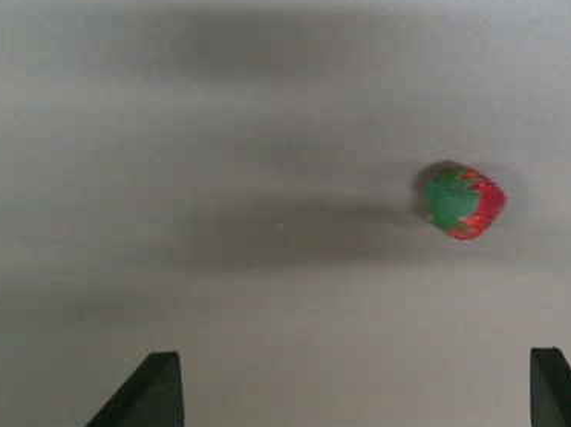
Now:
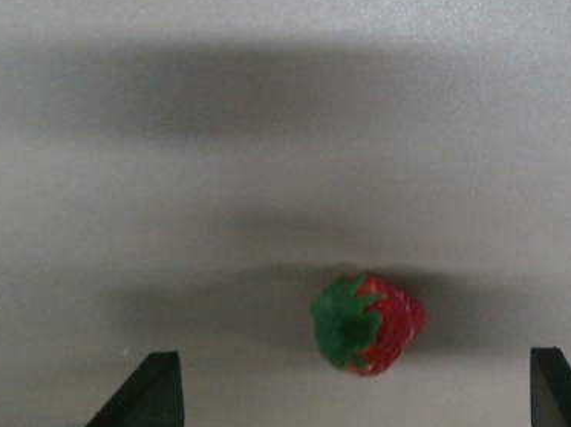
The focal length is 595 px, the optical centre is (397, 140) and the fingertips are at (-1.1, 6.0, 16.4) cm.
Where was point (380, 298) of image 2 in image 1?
[478, 181]
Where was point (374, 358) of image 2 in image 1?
[472, 225]
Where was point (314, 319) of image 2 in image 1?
[427, 194]
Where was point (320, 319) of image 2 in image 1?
[432, 194]
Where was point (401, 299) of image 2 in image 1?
[493, 184]
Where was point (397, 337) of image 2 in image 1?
[489, 211]
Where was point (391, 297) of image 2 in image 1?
[486, 182]
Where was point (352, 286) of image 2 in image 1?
[458, 173]
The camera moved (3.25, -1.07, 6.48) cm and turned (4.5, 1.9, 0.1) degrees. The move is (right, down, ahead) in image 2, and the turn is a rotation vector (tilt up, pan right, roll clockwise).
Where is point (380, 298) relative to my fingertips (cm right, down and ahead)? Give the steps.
Same point in image 1: (478, 181)
Lens distortion: small
Corrected for the turn = (478, 181) rotated by (-4.5, -1.9, -0.1) degrees = (459, 228)
Shift in x = 459 - 380 = 79 px
Pixels from centre = 459 - 397 = 62 px
Depth = (focal length × move right - pixels from centre × move ahead) / shift = (595 × 3.25 - 62 × 6.48) / 79 = (1933.75 - 401.76) / 79 = 1531.99 / 79 = 19.4 cm
Right of the camera = (x - centre x) × depth / focal length = (380 - 397) × 19.4 / 595 = -0.6 cm
Down from the camera = (y - centre y) × depth / focal length = (298 - 140) × 19.4 / 595 = 5.2 cm
From the fingertips = (right, down, depth) - fingertips = (-0.6, 5.2, 19.4) - (-1.1, 6.0, 16.4) = (0.5, -0.8, 3.0) cm
Between the fingers? no
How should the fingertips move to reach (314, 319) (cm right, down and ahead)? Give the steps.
Same point in image 1: (427, 194)
Lens distortion: small
Corrected for the turn = (427, 194) rotated by (-4.5, -1.9, -0.1) degrees = (408, 241)
Shift in x = 408 - 314 = 94 px
Pixels from centre = 408 - 397 = 11 px
Depth = (focal length × move right - pixels from centre × move ahead) / shift = (595 × 3.25 - 11 × 6.48) / 94 = (1933.75 - 71.28) / 94 = 1862.47 / 94 = 19.8 cm
Right of the camera = (x - centre x) × depth / focal length = (314 - 397) × 19.8 / 595 = -2.8 cm
Down from the camera = (y - centre y) × depth / focal length = (319 - 140) × 19.8 / 595 = 6.0 cm
From the fingertips = (right, down, depth) - fingertips = (-2.8, 6.0, 19.8) - (-1.1, 6.0, 16.4) = (-1.7, 0.0, 3.4) cm
Between the fingers? no
